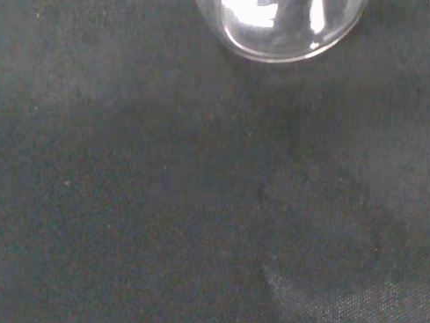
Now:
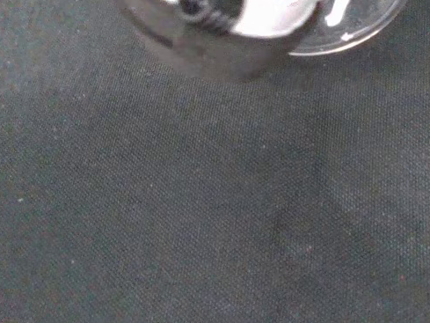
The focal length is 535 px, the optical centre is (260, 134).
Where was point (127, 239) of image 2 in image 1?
[149, 208]
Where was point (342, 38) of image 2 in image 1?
[310, 46]
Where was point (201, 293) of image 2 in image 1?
[205, 245]
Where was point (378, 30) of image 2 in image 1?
[338, 39]
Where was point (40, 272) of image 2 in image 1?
[84, 235]
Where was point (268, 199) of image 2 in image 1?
[254, 173]
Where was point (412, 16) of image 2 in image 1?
[365, 26]
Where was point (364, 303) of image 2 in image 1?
[326, 246]
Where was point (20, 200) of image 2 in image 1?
[67, 183]
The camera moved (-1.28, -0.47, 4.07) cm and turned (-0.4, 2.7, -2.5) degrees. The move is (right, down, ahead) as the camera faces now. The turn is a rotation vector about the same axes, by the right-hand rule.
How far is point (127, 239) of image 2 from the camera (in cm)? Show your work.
Match in image 1: (149, 208)
Lens distortion: small
Without the rotation = (149, 208) rotated by (0.4, -2.7, 2.5) degrees = (119, 199)
Parallax in y = 199 - 239 = -40 px
Pixels from centre = 199 - 134 = 65 px
Depth = (focal length × move down - pixels from centre × move ahead) / parallax = (535 × (-0.47) - 65 × 4.07) / (-40) = (-251.45 - 264.55) / (-40) = -516 / (-40) = 12.9 cm
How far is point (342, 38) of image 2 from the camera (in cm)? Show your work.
Match in image 1: (310, 46)
Lens distortion: small
Without the rotation = (310, 46) rotated by (0.4, -2.7, 2.5) degrees = (289, 44)
Parallax in x = 289 - 342 = -53 px
Pixels from centre = 289 - 260 = 29 px
Depth = (focal length × move right - pixels from centre × move ahead) / parallax = (535 × (-1.28) - 29 × 4.07) / (-53) = (-684.8 - 118.03) / (-53) = -802.83 / (-53) = 15.1 cm
